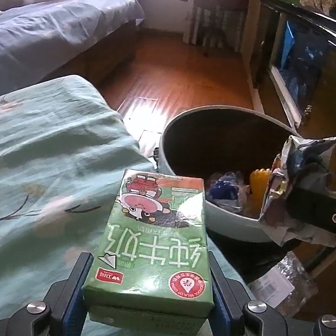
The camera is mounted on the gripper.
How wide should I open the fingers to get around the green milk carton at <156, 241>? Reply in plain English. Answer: Somewhere near 4.5 cm.
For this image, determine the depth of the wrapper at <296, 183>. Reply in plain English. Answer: Depth: 13.1 cm.
